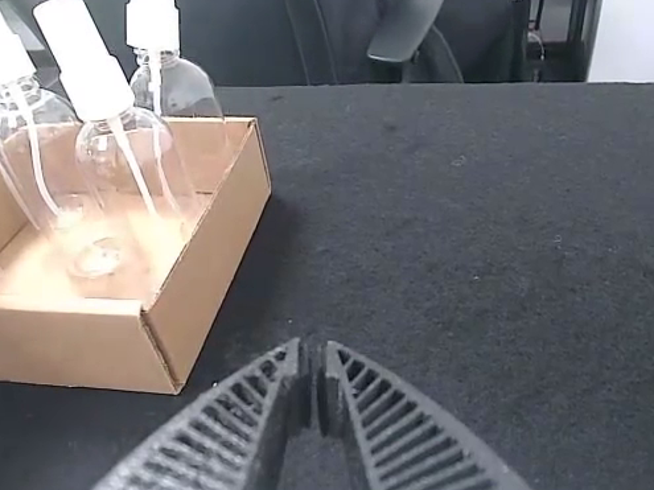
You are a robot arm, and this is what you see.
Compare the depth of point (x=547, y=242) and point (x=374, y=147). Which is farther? point (x=374, y=147)
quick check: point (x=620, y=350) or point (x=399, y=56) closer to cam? point (x=620, y=350)
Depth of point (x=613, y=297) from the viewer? about 257 millimetres
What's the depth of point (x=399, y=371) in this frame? about 245 millimetres
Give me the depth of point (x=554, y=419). about 221 millimetres
